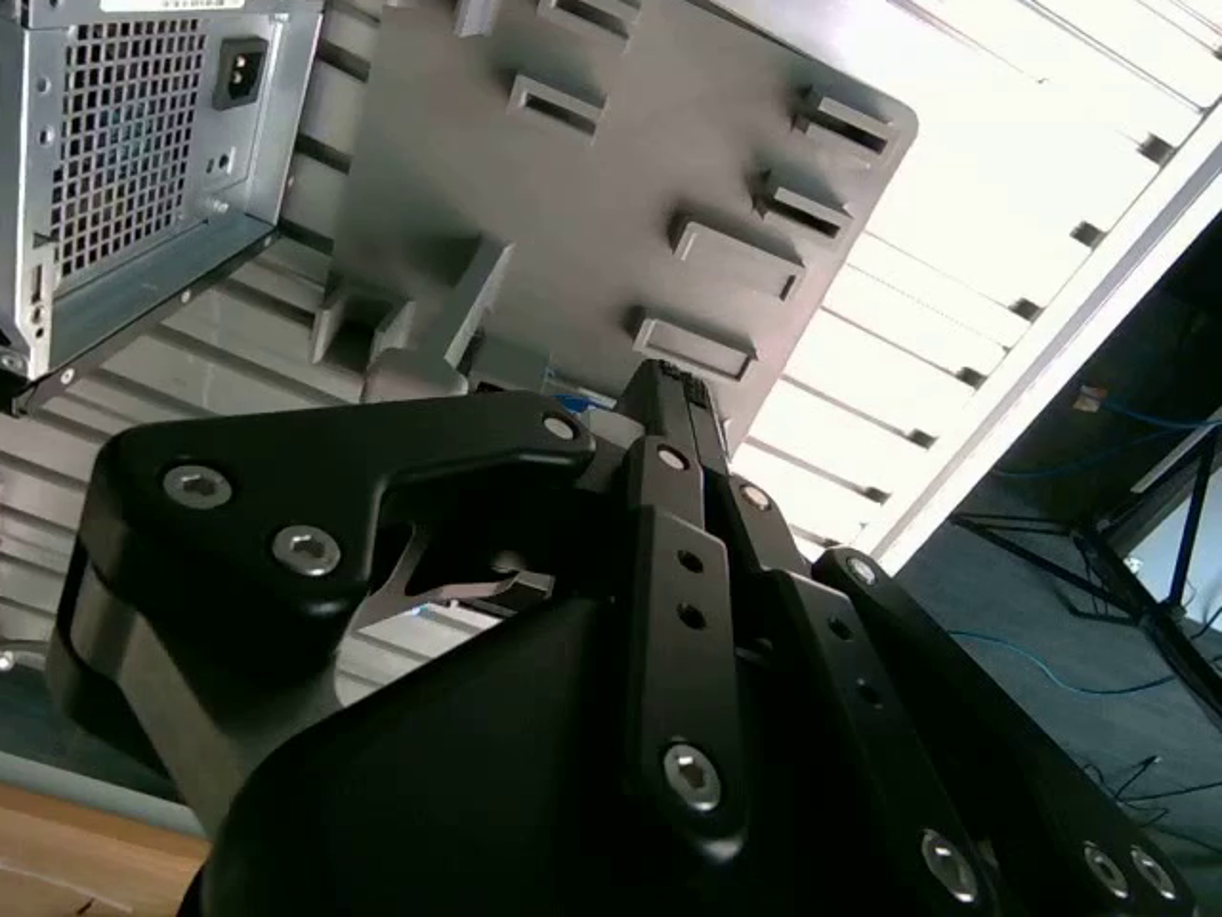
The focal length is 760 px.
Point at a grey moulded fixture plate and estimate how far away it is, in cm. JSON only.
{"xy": [673, 167], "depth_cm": 31.9}
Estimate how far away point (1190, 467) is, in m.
1.16
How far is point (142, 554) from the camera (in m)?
0.07
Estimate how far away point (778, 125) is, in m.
0.31
